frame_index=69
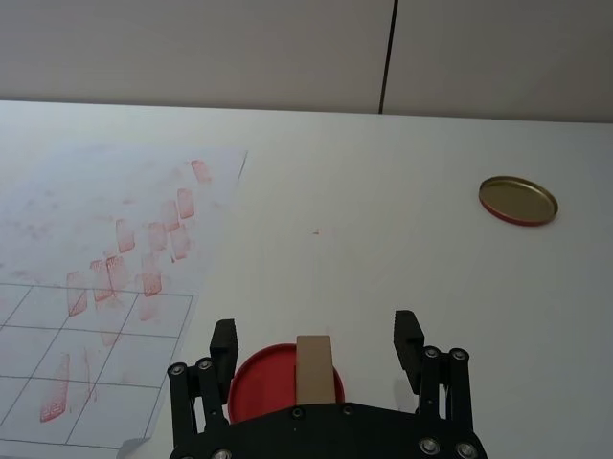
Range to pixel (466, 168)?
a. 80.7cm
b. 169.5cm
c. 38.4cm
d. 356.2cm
c
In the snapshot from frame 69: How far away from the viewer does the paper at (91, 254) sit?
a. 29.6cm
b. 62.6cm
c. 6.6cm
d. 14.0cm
a
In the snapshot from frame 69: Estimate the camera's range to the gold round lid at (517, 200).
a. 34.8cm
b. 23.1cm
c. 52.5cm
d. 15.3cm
a
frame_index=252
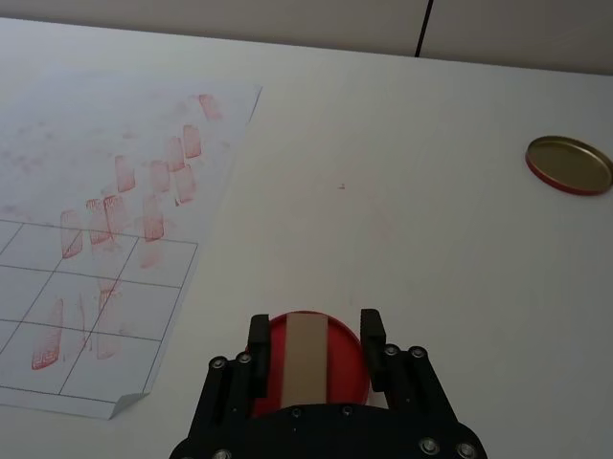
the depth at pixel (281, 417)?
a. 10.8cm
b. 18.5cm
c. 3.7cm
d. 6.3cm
a
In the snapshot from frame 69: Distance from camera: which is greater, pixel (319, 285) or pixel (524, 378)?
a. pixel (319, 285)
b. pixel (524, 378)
a
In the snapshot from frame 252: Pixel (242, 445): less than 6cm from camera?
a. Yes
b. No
b
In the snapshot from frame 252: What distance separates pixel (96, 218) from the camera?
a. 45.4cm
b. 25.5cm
b
